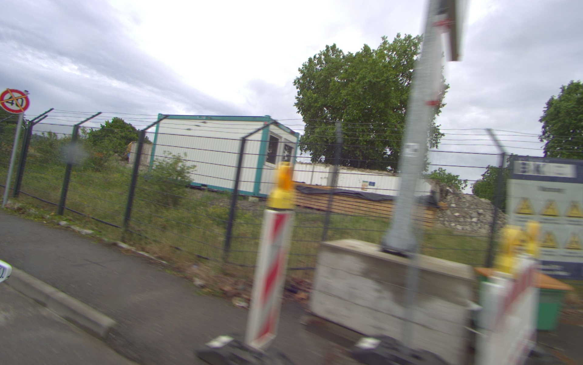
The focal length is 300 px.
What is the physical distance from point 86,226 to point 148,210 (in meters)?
1.64

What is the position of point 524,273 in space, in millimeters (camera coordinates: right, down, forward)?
(2008, 691, 2598)

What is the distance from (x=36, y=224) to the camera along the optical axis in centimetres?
648

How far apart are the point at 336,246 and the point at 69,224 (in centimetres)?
567

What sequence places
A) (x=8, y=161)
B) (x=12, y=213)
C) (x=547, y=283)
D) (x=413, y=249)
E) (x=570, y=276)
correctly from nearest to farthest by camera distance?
(x=413, y=249) → (x=547, y=283) → (x=570, y=276) → (x=12, y=213) → (x=8, y=161)

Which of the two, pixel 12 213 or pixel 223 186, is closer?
pixel 12 213

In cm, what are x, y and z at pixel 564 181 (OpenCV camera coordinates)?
(404, -13, 444)

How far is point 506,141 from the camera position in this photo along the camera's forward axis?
15.3 feet

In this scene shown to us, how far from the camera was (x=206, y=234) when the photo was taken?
281 inches

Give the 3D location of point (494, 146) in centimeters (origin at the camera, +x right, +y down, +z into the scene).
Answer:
(311, -65, 462)

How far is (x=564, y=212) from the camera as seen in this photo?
175 inches

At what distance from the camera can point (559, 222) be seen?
4.45m

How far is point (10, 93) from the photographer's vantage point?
24.8ft

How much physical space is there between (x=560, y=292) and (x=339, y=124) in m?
3.51

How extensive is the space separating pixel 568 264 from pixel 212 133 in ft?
35.7

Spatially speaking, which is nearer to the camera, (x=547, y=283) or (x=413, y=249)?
(x=413, y=249)

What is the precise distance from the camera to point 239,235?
6.30m

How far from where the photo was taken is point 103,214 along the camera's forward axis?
6.72 metres

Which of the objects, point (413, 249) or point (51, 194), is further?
point (51, 194)

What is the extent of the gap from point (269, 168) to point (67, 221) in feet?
20.3

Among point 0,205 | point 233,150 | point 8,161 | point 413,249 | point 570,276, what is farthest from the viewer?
point 8,161

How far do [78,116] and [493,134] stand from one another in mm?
9132

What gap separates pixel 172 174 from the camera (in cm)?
817
